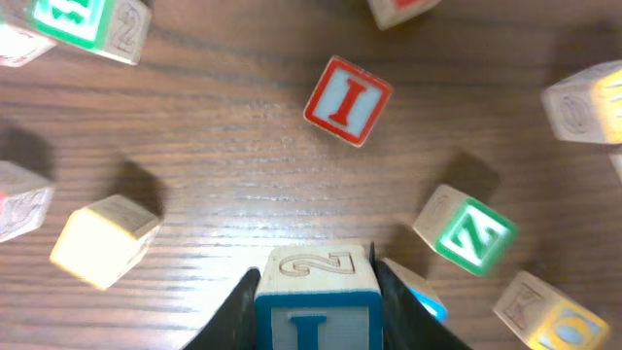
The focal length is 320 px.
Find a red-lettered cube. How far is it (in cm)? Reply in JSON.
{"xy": [351, 95], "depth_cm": 13.5}
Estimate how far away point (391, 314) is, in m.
0.067
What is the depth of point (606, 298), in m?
0.183
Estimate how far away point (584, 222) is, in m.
0.177
